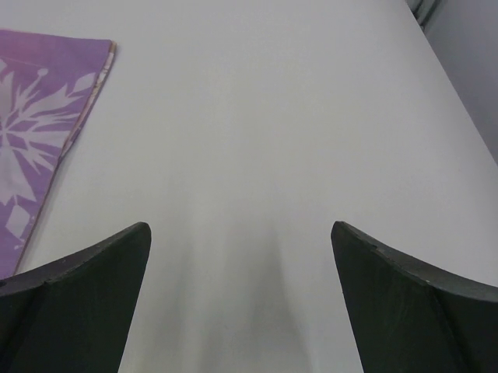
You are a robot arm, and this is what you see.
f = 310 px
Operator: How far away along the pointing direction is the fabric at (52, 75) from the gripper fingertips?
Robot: 18.5 centimetres.
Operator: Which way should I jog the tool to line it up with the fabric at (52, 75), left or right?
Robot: Left.
